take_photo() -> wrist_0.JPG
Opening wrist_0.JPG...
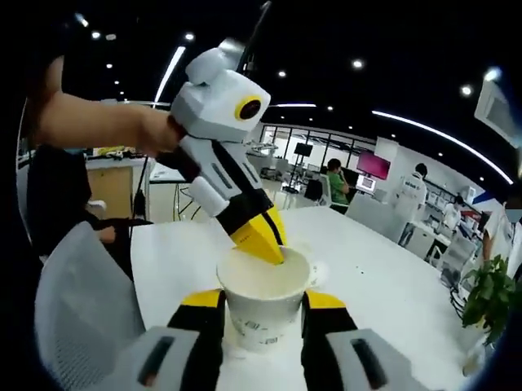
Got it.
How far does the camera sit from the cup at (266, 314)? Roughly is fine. Estimated at 8 centimetres.
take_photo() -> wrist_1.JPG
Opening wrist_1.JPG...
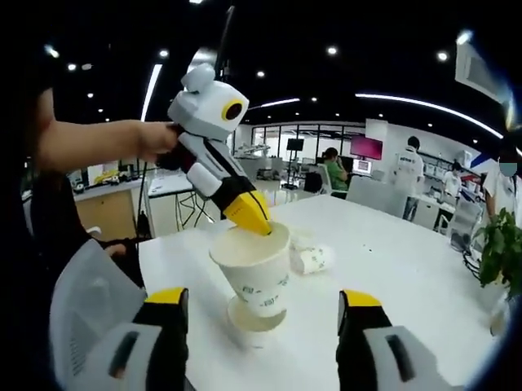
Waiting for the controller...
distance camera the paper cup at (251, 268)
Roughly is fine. Maybe 12 centimetres.
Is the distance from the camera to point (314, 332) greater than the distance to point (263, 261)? yes
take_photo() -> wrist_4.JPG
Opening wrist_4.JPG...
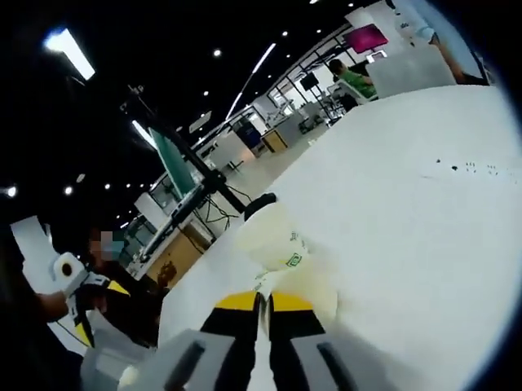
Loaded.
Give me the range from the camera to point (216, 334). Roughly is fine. Approximately 6 centimetres.
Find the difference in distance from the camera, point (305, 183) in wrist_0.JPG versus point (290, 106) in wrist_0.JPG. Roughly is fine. Something like 74 centimetres.
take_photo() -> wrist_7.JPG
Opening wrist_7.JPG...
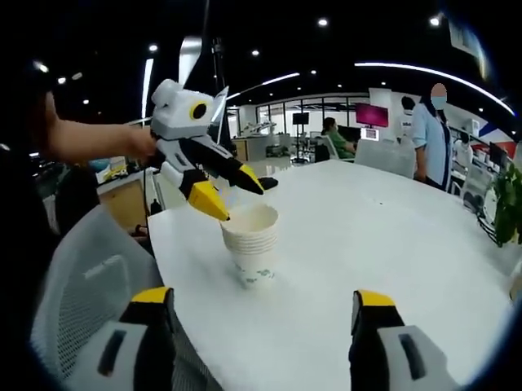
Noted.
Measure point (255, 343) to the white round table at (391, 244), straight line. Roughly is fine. About 33 centimetres.
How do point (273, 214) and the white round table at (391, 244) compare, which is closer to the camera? Point (273, 214) is closer to the camera.
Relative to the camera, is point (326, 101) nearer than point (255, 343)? no
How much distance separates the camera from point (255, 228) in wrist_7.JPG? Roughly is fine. I'd estimate 23 centimetres.
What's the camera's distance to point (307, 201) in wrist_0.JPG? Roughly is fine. It's 417 centimetres away.
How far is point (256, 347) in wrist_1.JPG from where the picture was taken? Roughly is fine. About 20 centimetres from the camera.
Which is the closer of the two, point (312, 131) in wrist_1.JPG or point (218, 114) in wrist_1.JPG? Closer: point (218, 114) in wrist_1.JPG
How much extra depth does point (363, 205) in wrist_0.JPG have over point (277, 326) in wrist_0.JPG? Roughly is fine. The gap is 94 centimetres.
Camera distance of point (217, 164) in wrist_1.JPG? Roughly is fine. Roughly 16 centimetres from the viewpoint.
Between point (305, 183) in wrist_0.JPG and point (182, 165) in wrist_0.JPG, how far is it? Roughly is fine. approx 485 centimetres
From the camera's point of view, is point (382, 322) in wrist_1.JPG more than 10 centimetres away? no
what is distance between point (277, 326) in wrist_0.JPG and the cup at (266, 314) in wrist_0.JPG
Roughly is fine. They're about 2 centimetres apart.
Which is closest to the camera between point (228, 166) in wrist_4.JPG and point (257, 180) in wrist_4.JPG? Point (257, 180) in wrist_4.JPG is closer to the camera.
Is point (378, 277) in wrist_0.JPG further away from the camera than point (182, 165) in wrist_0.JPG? yes
